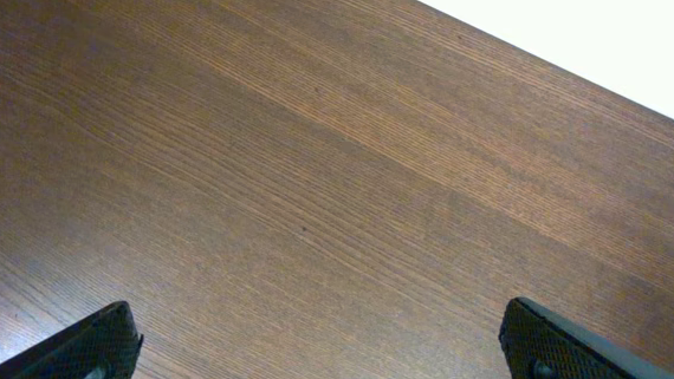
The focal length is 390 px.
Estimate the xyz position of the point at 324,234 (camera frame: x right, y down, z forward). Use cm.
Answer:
(-1.1, 4.0, 34.7)

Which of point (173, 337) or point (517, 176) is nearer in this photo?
point (173, 337)

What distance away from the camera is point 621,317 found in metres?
0.345

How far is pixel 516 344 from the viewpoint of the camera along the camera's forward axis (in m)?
0.092

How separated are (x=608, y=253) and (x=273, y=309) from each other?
30.4 centimetres

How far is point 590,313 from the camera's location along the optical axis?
0.346 m

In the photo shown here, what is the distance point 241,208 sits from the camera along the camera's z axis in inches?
13.63

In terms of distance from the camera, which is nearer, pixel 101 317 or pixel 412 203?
pixel 101 317

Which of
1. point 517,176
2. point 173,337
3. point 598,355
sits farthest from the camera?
point 517,176

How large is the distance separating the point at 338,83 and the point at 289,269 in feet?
0.585

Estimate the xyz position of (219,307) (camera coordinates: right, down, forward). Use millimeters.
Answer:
(-104, 105, 338)

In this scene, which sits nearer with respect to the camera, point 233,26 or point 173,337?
point 173,337

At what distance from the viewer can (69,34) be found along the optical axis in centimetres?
35.6

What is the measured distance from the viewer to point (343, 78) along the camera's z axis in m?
0.361

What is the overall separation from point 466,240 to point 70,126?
1.250 ft

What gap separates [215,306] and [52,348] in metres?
0.287

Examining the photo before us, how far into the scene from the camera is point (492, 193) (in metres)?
0.355

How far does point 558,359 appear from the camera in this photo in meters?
0.076

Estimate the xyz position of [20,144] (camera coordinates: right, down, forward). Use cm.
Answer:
(-29.6, -4.2, 34.5)

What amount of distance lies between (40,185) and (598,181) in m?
0.514

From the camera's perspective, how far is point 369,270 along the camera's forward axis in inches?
13.60

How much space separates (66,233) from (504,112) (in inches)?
16.45

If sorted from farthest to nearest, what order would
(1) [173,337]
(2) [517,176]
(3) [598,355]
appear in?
(2) [517,176]
(1) [173,337]
(3) [598,355]
